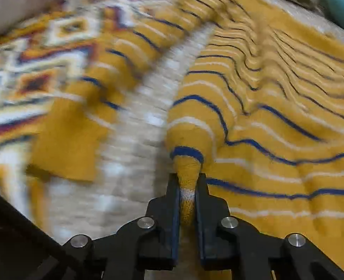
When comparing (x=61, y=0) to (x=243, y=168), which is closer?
(x=243, y=168)

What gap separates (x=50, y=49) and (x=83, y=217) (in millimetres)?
222

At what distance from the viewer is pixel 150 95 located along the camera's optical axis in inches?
7.94

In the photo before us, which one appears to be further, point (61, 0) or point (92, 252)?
point (61, 0)

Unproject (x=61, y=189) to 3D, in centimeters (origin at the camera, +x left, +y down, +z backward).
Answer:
(7.7, 3.6, -13.5)

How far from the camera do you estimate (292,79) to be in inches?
9.54

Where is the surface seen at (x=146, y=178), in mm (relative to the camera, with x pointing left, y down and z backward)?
(18, 27, -152)

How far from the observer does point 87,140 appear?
148mm

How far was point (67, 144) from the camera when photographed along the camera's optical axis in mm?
135

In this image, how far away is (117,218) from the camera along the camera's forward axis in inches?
5.24

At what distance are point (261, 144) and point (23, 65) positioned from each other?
0.933 feet

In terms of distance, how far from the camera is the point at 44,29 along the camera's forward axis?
0.258 metres

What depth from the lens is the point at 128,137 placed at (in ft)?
0.554

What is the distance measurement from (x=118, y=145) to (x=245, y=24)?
0.282 m

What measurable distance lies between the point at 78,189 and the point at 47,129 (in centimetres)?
4.5

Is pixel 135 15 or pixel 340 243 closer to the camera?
pixel 340 243

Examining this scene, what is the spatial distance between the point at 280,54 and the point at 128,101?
0.230m

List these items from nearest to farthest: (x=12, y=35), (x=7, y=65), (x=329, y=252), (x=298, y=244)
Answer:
(x=298, y=244) → (x=329, y=252) → (x=7, y=65) → (x=12, y=35)

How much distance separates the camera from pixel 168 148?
14.0 centimetres

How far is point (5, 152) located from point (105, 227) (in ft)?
0.365

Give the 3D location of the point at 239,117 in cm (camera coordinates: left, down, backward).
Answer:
(-6.2, -2.1, -19.0)

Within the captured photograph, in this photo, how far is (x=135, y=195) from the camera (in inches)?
5.61

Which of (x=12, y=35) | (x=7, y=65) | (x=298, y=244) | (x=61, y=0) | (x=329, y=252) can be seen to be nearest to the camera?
(x=298, y=244)
